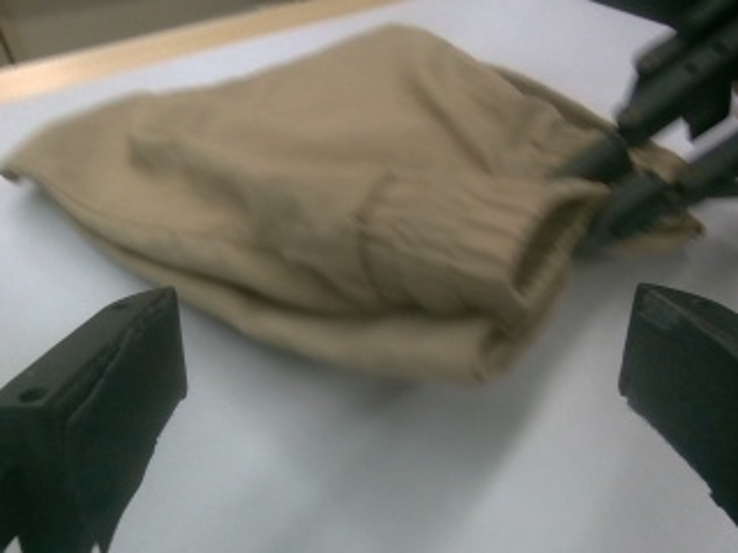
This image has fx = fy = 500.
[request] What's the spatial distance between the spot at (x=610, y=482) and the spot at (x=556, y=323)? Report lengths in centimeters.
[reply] 6.6 cm.
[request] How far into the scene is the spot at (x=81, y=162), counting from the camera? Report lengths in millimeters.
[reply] 229 mm.
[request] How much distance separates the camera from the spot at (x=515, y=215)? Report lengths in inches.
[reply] 5.9 in.
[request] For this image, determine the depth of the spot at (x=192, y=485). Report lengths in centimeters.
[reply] 15.4 cm.
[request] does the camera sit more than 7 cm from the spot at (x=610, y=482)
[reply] Yes.
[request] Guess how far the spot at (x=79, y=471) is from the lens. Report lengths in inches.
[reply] 2.4 in.
